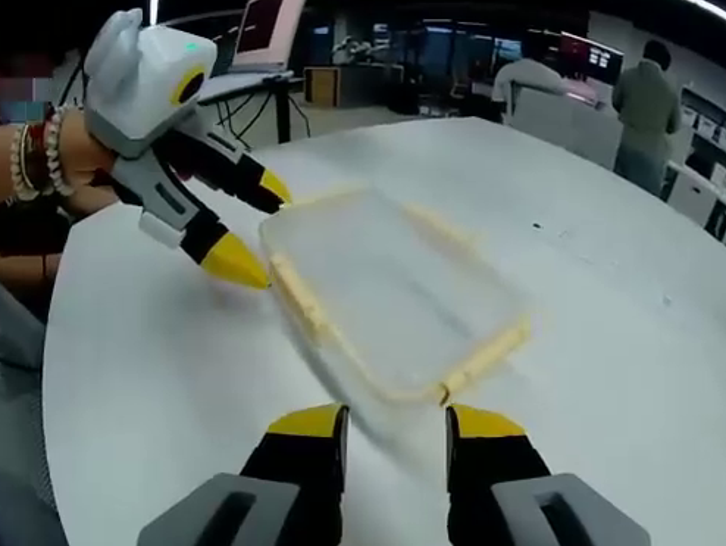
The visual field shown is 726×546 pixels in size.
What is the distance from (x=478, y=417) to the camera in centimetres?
9.5

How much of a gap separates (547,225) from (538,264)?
0.108m

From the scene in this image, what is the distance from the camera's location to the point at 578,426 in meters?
0.160

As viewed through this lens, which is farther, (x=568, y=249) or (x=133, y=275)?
(x=568, y=249)

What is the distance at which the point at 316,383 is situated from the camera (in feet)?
0.649

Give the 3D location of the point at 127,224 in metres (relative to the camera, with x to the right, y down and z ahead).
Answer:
(-0.356, -0.071, 0.363)

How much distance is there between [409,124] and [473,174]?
0.371 m

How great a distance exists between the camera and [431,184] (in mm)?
446

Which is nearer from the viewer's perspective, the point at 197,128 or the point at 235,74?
the point at 197,128

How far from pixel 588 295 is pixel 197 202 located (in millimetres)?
361

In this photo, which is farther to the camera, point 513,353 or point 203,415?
point 513,353

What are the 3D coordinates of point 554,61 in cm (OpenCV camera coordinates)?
(182.5, -209.9, 208.1)

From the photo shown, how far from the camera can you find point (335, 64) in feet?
14.504

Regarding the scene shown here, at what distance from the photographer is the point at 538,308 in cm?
25.1

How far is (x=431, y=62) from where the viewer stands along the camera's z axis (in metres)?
3.983

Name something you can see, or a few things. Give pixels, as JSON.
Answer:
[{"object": "container", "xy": [393, 289]}]

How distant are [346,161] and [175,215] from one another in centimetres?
39.6

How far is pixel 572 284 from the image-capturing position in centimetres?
27.6
